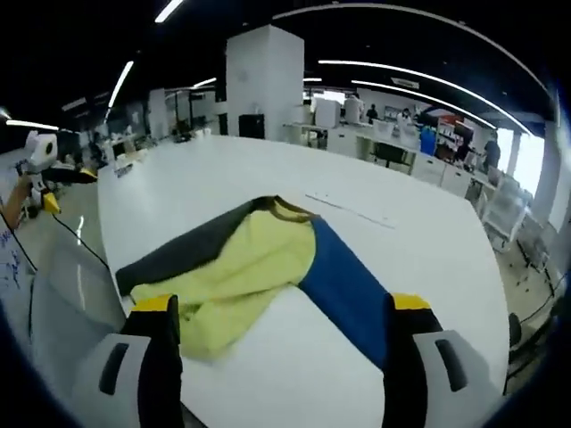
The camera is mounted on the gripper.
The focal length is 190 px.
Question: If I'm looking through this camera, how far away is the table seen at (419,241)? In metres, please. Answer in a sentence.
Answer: That's 0.41 m.

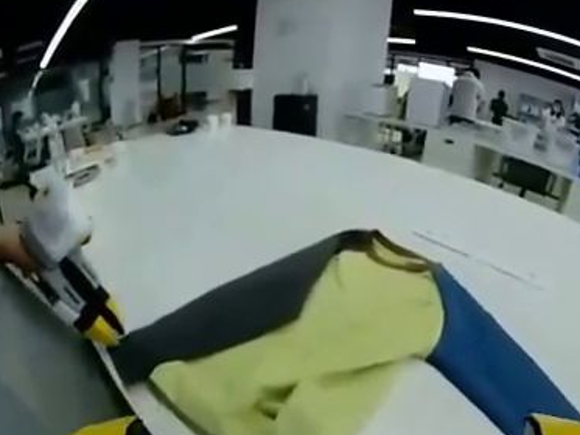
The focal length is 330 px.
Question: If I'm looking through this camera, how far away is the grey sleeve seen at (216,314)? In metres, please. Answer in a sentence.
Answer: That's 0.40 m.

